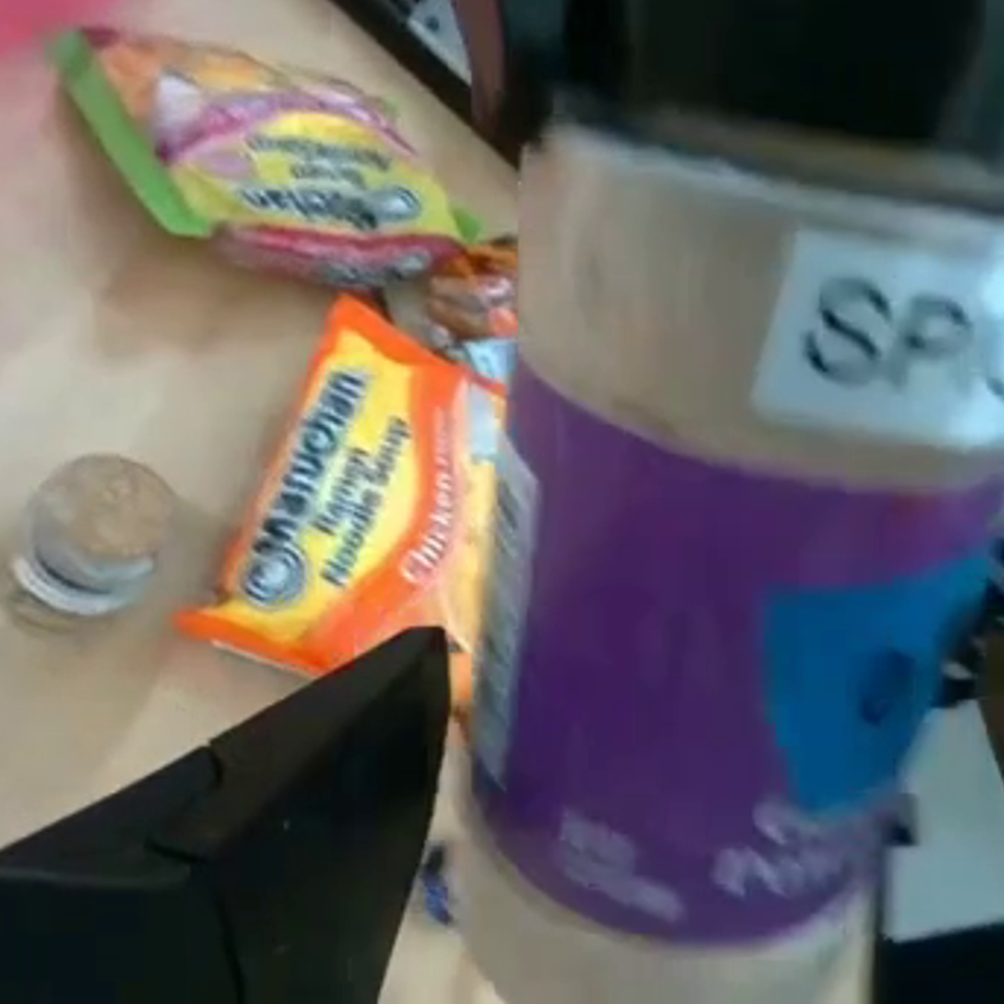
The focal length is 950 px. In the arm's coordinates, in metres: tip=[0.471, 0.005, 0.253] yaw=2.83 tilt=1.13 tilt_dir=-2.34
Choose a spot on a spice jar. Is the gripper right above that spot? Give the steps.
Spice jar: pixel (730, 595)
Where the gripper would land: (46, 927)
Offset right in the picture ≈ -0.027 m (measured in the arm's xy plane; from this camera angle, the point appears right of the landing spot)
Offset up in the picture ≈ -0.012 m (measured in the arm's xy plane; from this camera angle, the point appears above the landing spot)
Picture right, in the arm's axes = (cos(yaw), sin(yaw)) = (cos(2.83), sin(2.83)) = (-0.952, 0.307)
Picture up, in the arm's axes = (-sin(yaw), cos(yaw)) = (-0.307, -0.952)
Move = offset right × picture right + offset up × picture up = -0.027 × (-0.952, 0.307) + (-0.012) × (-0.307, -0.952) = (0.029, 0.003) m
Goal = tip + move = (0.471, 0.005) + (0.029, 0.003) = (0.500, 0.008) m
Distance to move = √(0.029² + 0.003²) = 0.029 m
Lined up (within 0.02 m)? 0.029 ≥ 0.02, so no
